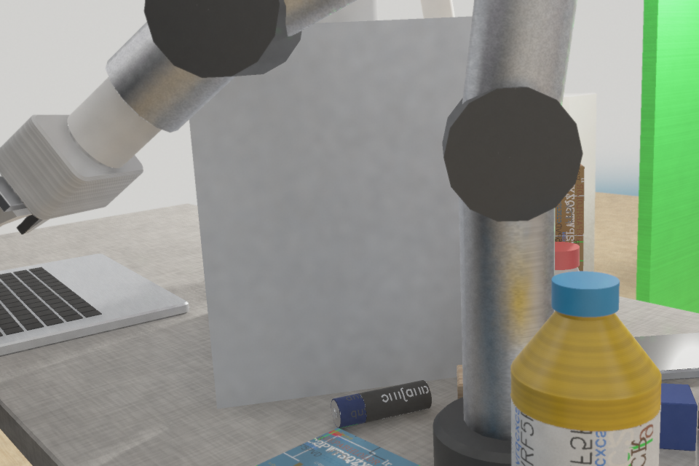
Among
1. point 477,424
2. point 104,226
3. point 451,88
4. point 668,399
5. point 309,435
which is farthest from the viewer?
point 104,226

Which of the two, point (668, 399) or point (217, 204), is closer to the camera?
point (668, 399)

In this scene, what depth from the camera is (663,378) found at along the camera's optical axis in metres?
0.586

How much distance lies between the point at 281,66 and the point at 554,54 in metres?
0.213

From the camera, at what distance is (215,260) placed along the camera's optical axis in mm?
559

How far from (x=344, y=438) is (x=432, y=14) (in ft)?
2.717

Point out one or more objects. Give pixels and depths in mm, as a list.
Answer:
- bottle [585, 384]: 335 mm

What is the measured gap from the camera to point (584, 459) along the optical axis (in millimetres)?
339

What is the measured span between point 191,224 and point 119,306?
19.50 inches

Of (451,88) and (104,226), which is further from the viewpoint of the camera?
(104,226)

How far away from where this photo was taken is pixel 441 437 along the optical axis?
1.478ft

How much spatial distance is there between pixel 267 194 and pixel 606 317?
0.281 m

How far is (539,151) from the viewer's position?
390 mm

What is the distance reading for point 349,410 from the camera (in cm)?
53.2

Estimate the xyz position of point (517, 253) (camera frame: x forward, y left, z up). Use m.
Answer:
(0.414, -0.090, -0.011)

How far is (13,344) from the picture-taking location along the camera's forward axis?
2.367 ft

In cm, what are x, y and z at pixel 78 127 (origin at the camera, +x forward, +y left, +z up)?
(42.9, 15.1, 5.9)

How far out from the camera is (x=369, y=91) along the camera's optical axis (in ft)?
1.826
